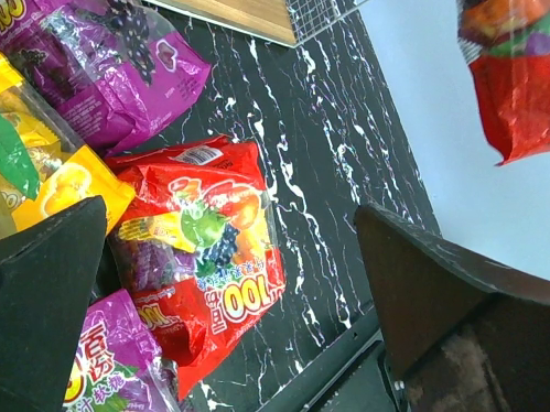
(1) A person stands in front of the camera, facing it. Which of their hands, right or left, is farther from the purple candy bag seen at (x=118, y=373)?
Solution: Left.
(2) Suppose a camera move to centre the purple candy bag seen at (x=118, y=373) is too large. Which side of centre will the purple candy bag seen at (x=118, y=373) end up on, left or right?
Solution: Right.
